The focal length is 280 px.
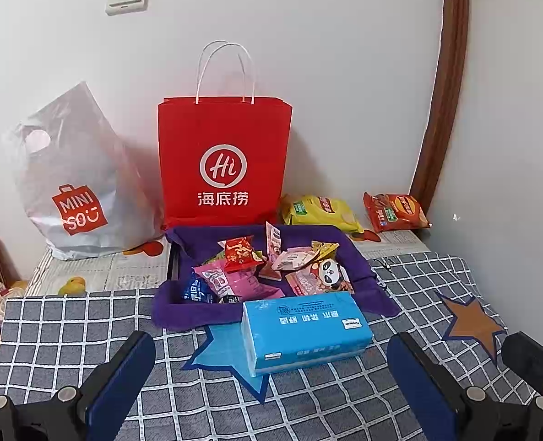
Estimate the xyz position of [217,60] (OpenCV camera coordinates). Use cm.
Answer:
(-11.2, -33.9, 51.6)

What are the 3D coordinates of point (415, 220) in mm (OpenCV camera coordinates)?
(390, -8, 695)

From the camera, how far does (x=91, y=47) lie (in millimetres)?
416

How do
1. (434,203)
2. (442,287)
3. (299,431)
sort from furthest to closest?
(434,203) > (442,287) > (299,431)

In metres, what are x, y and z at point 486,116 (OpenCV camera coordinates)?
(0.545, -0.287, 0.529)

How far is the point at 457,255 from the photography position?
2.172 ft

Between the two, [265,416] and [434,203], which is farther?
[434,203]

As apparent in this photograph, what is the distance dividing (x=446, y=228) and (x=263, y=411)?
70.8 cm

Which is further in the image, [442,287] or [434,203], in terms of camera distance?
[434,203]

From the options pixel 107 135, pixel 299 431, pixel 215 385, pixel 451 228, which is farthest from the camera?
pixel 451 228

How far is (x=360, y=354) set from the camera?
34.8cm

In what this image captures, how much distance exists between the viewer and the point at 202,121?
44.6 cm

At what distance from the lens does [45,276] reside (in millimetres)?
405

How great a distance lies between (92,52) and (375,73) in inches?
25.53

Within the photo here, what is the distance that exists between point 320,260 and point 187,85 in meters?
0.440

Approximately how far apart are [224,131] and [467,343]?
56.2cm

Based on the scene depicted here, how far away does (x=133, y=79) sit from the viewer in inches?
19.10

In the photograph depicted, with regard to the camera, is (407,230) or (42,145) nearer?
(42,145)

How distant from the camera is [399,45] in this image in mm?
572

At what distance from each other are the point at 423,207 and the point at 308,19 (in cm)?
62.9

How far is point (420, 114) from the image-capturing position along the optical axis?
2.245 feet

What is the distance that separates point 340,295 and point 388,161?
1.671 feet

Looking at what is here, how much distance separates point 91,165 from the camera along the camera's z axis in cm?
38.1
